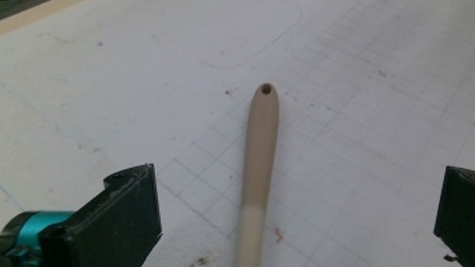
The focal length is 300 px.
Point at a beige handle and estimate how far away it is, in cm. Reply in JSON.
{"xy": [263, 116], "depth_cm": 23.5}
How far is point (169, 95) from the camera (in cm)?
26.5
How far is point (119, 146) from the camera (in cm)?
23.2
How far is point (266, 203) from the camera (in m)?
0.202
